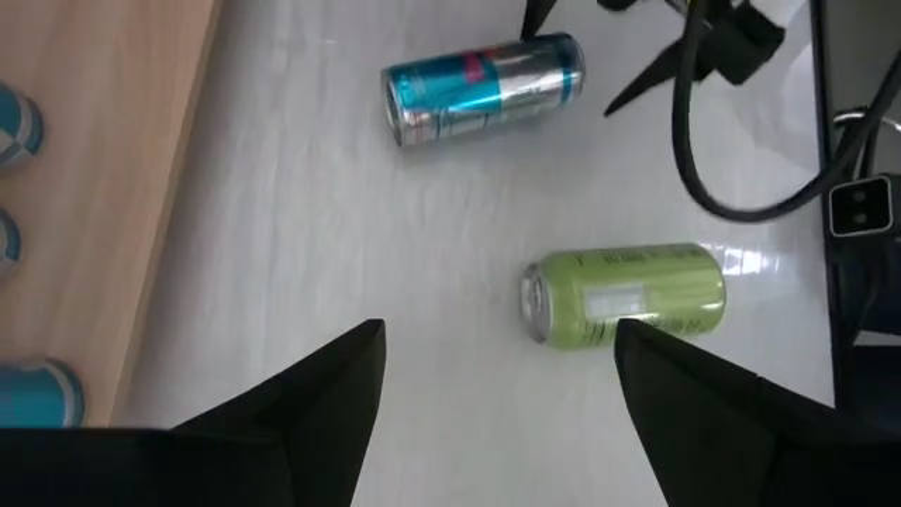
If the blue-and-silver canned beverage seen at 458,92 tows the blue canned beverage seen at 20,114 behind it, which way is the pair heading in the image, right or left?
(A) left (B) right
(B)
Sweeping a sheet leftward across the whole view, which ends up covered first: the blue-and-silver canned beverage seen at 458,92 or the blue canned beverage seen at 20,114?
(A) the blue canned beverage (B) the blue-and-silver canned beverage
(B)
